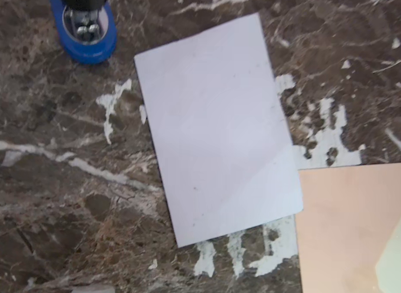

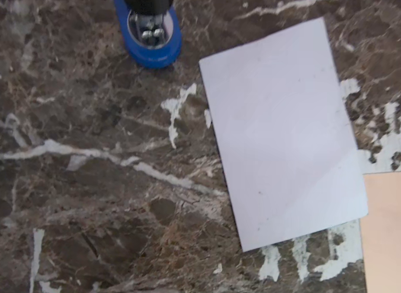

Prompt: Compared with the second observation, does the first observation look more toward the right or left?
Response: right

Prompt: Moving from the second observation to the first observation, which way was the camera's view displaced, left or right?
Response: right

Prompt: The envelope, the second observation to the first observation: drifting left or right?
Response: left

